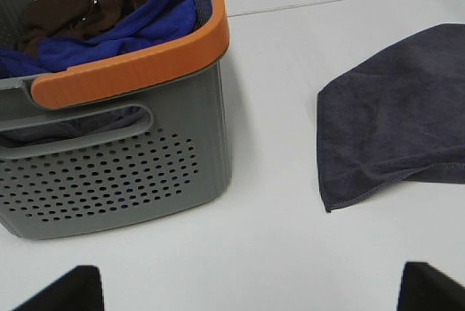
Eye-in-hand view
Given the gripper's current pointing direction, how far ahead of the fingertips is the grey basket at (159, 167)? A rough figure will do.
about 27 centimetres

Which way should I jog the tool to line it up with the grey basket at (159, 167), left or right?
left

